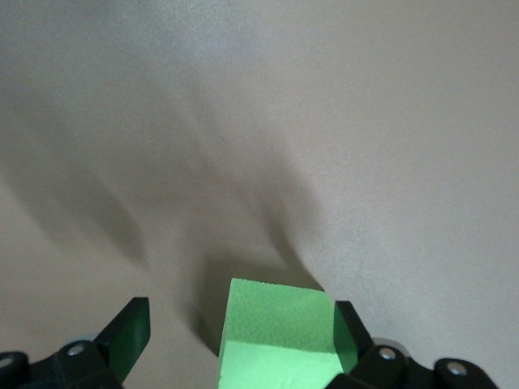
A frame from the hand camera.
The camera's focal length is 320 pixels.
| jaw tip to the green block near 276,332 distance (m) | 0.02 |
